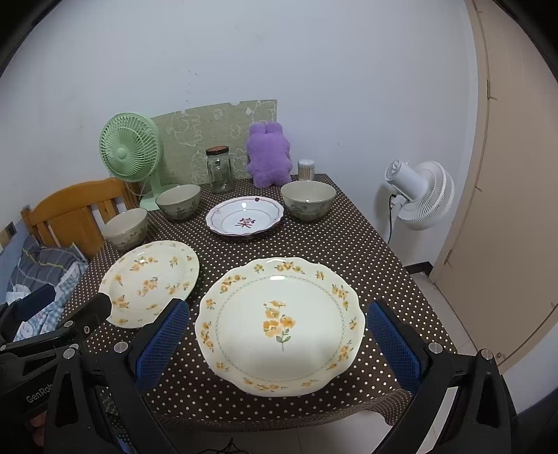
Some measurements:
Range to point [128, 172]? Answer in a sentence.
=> Point [128, 172] sits 482 millimetres from the camera.
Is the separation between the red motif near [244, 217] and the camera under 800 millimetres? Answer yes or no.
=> yes
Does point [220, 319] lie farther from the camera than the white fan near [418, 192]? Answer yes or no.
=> no
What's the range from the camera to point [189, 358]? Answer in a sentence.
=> Looking through the camera, point [189, 358] is about 235 millimetres away.
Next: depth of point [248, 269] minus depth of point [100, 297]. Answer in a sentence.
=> Along the optical axis, point [248, 269] lies beyond point [100, 297] by 221 millimetres.
